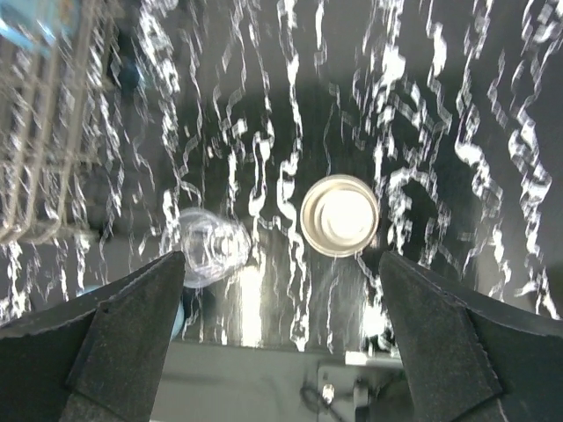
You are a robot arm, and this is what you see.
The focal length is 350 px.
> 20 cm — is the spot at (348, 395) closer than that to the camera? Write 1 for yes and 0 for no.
0
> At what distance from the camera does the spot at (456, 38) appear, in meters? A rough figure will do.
~0.40 m.
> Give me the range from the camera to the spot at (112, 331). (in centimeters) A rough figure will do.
~9 cm.
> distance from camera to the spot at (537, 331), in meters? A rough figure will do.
~0.06 m.
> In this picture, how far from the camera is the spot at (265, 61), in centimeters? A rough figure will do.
~46 cm.
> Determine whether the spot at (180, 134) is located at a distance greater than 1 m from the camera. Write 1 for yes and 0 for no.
0
